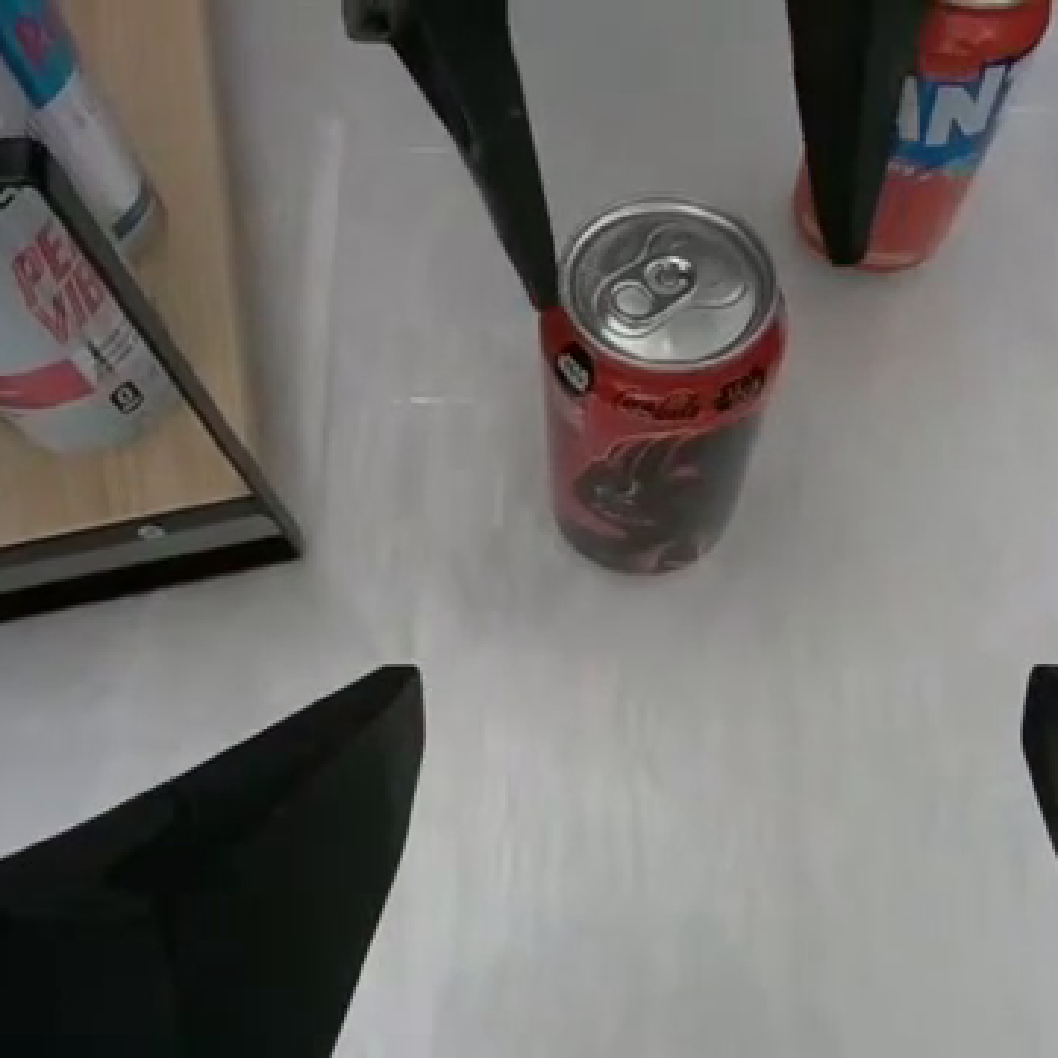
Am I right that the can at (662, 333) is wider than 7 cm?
no

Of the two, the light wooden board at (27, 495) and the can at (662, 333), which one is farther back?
the light wooden board

